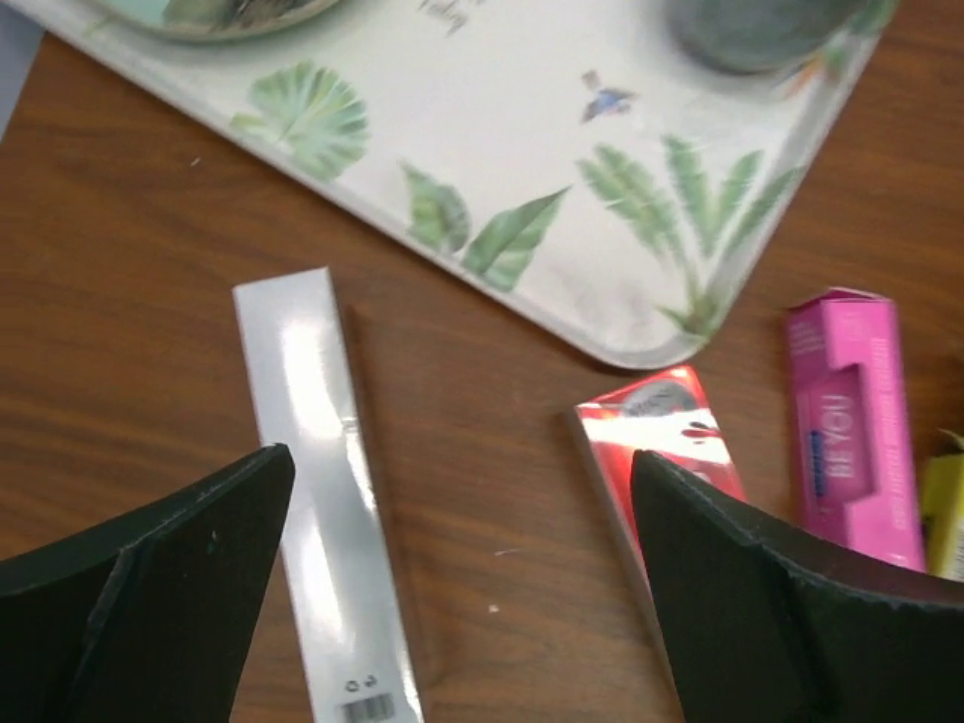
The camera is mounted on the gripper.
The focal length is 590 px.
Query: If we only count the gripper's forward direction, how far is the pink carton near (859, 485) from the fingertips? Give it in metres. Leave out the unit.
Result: 0.056
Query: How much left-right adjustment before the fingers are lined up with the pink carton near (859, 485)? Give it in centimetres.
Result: 17.9 to the right
